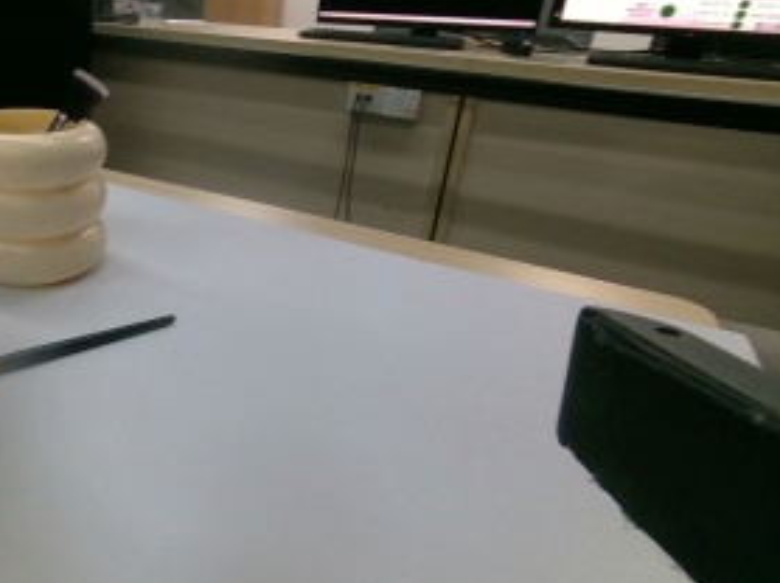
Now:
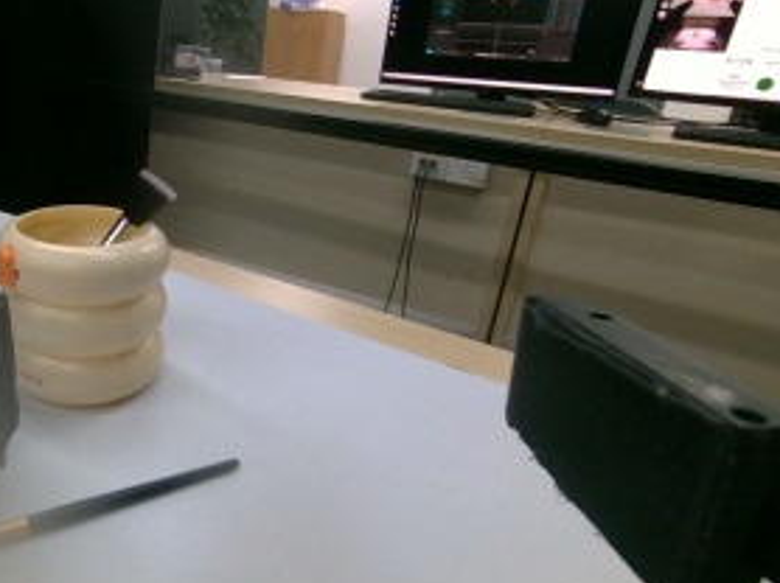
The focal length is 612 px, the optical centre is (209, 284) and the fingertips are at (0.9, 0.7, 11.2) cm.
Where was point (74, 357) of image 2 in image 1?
[22, 239]
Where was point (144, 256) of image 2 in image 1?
[82, 145]
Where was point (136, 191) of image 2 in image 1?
[70, 92]
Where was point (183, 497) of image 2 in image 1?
[126, 345]
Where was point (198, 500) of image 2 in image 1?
[140, 348]
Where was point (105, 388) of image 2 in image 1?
[52, 268]
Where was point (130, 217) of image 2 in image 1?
[68, 113]
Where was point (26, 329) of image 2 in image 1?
out of view
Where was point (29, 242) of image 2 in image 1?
out of view
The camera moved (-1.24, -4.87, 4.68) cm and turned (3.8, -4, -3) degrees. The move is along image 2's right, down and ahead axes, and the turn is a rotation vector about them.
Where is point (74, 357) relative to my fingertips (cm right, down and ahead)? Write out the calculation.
In image 1: (22, 239)
Lens distortion: small
With the camera's turn undone = (22, 239) rotated by (-3.8, 4, 3) degrees = (70, 272)
Parallax in y = 272 - 357 = -85 px
Pixels from centre = 272 - 284 = -12 px
Depth = (focal length · move down - pixels from centre · move ahead) / parallax = (612 · (-4.87) - (-12) · 4.68) / (-85) = (-2980.44 - (-56.16)) / (-85) = -2924.28 / (-85) = 34.4 cm
Right of the camera = (x - centre x) · depth / focal length = (74 - 209) · 34.4 / 612 = -7.6 cm
Down from the camera = (y - centre y) · depth / focal length = (357 - 284) · 34.4 / 612 = 4.1 cm
Offset = (right, down, depth) - fingertips = (-7.6, 4.1, 34.4) - (0.9, 0.7, 11.2) = (-8.5, 3.4, 23.2) cm
Would the fingertips close on that exact spot? no
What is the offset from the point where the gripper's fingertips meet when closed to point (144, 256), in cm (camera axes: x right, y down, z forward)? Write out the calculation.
In image 1: (82, 145)
Lens distortion: small
With the camera's turn undone = (82, 145) rotated by (-3.8, 4, 3) degrees = (134, 183)
Parallax in y = 183 - 256 = -73 px
Pixels from centre = 183 - 284 = -101 px
Depth = (focal length · move down - pixels from centre · move ahead) / parallax = (612 · (-4.87) - (-101) · 4.68) / (-73) = (-2980.44 - (-472.68)) / (-73) = -2507.76 / (-73) = 34.4 cm
Right of the camera = (x - centre x) · depth / focal length = (144 - 209) · 34.4 / 612 = -3.7 cm
Down from the camera = (y - centre y) · depth / focal length = (256 - 284) · 34.4 / 612 = -1.6 cm
Offset = (right, down, depth) - fingertips = (-3.7, -1.6, 34.4) - (0.9, 0.7, 11.2) = (-4.6, -2.3, 23.2) cm
Would the fingertips close on that exact spot? no
